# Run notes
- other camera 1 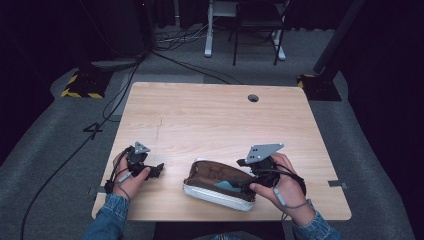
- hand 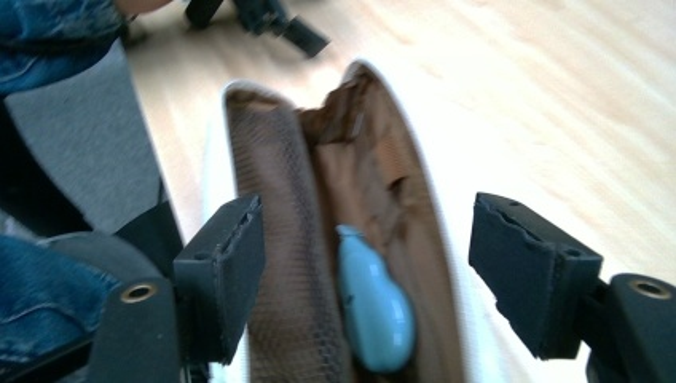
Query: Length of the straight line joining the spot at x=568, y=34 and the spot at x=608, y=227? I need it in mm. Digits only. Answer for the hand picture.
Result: 204
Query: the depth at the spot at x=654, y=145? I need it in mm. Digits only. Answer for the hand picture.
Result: 273
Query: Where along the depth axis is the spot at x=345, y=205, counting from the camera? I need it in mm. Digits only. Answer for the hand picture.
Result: 251
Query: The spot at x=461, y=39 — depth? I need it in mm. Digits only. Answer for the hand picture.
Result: 336
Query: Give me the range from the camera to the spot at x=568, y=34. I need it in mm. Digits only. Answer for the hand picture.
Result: 335
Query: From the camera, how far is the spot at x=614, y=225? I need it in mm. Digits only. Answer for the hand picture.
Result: 243
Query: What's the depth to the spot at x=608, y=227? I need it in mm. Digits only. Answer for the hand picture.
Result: 242
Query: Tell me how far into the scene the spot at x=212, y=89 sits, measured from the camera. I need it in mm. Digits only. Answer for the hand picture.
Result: 317
